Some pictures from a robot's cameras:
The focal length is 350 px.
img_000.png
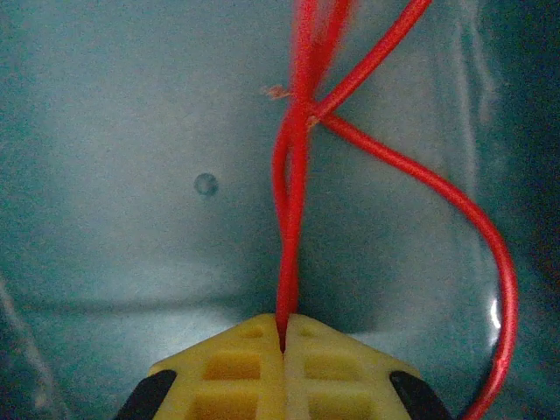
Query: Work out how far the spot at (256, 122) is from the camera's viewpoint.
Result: Roughly 8.0 cm from the viewpoint.
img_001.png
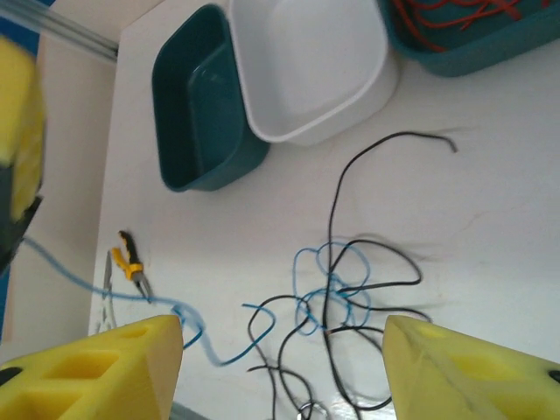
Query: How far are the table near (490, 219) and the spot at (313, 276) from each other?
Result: Around 18.1 cm.
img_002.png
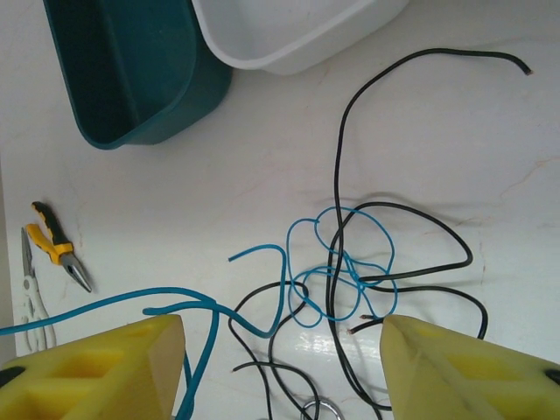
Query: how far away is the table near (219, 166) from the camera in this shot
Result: About 33.6 cm.
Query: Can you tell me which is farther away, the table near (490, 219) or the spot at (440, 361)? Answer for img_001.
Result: I'd go with the table near (490, 219).
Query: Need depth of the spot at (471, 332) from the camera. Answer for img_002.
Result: Depth: 24.1 cm.
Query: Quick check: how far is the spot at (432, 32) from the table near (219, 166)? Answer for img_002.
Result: That's roughly 20.9 cm.
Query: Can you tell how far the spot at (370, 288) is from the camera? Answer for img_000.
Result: It's 9.0 cm away.
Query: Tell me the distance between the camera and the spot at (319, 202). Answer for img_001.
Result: Its depth is about 38.9 cm.
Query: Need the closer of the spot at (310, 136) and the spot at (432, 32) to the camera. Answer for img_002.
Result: Closer: the spot at (432, 32)
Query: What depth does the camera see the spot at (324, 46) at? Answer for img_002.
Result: The camera is 24.0 cm from the spot at (324, 46).
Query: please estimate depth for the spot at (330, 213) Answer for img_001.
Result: Around 37.9 cm.
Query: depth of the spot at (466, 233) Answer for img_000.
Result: Somewhere near 8.4 cm.
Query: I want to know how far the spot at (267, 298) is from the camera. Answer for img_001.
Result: The depth is 41.7 cm.
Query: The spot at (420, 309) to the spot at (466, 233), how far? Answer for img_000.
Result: About 2.3 cm.
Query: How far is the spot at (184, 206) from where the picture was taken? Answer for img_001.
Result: About 54.1 cm.
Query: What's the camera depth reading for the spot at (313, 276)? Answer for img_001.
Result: Its depth is about 38.2 cm.
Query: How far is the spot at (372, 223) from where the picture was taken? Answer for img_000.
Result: I'd say 8.5 cm.
